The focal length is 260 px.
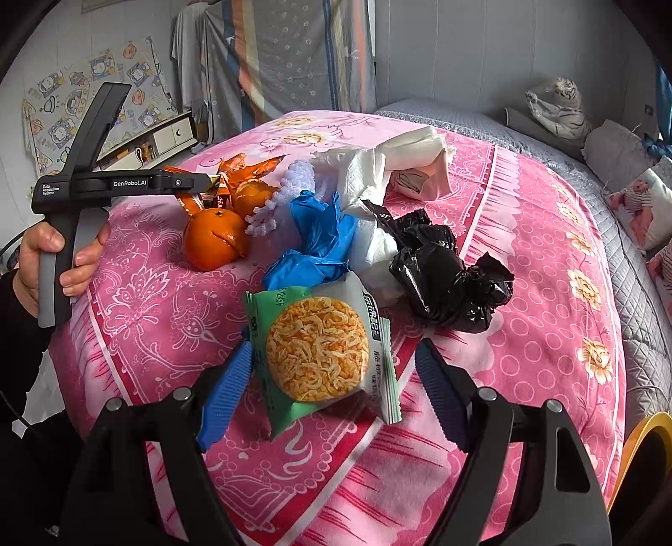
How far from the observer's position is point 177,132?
210.2cm

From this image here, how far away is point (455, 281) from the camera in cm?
12.6

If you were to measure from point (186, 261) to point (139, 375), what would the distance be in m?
0.12

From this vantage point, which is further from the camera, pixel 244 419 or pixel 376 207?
pixel 376 207

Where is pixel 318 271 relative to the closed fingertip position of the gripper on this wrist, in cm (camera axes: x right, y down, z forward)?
(-1.1, -3.7, 1.5)

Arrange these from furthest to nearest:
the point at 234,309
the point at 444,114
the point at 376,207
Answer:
the point at 444,114 → the point at 376,207 → the point at 234,309

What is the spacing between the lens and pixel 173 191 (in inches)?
7.32

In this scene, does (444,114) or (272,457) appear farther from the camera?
(444,114)

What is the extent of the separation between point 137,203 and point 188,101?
2.79 meters

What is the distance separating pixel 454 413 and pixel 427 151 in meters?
0.22

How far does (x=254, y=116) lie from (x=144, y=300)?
231.2cm

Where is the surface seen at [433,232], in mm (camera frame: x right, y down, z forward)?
(71, -30, 178)

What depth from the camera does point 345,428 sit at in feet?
0.37

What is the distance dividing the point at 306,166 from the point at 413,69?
2156 millimetres

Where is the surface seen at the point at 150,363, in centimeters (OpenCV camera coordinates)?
(-12.0, 5.8, 12.7)

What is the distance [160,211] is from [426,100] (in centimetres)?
208.1

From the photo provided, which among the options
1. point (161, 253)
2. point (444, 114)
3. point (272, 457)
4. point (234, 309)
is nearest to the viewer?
point (272, 457)

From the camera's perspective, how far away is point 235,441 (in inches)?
4.07

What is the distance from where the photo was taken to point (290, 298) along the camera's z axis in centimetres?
11.9

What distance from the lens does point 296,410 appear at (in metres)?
0.09

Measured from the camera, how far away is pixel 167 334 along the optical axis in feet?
0.49

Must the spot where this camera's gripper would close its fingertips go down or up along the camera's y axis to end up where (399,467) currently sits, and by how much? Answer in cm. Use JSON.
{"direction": "down", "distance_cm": 5.7}

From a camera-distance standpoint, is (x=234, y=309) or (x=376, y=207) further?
(x=376, y=207)

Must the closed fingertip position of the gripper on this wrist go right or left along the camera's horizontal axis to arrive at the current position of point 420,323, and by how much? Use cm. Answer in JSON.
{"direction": "right", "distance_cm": 5.1}

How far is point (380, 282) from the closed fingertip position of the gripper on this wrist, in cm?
4.3

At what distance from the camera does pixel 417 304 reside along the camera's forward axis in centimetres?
13.3

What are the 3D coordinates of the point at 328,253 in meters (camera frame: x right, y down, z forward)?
(-0.005, -0.012, 0.155)
